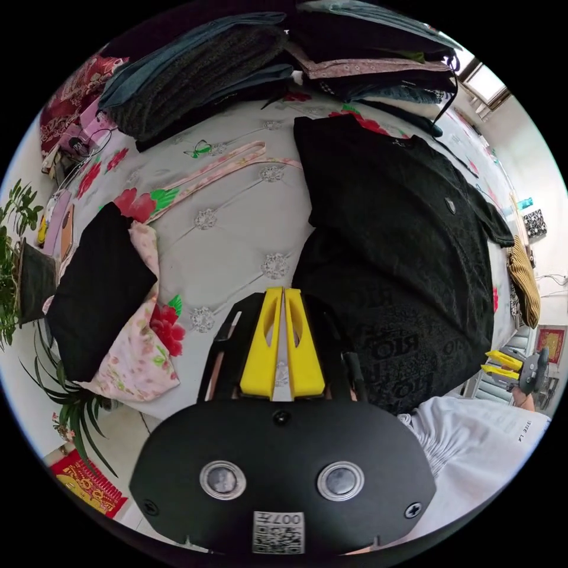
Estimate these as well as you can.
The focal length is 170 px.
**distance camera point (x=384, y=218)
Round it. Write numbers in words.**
nineteen centimetres

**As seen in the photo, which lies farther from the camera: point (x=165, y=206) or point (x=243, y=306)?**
point (x=165, y=206)

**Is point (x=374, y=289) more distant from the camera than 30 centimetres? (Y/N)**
N

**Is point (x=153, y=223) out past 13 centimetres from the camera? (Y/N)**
Y

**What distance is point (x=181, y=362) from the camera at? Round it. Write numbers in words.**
eighteen centimetres

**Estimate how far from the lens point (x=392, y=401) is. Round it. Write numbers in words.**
eighteen centimetres

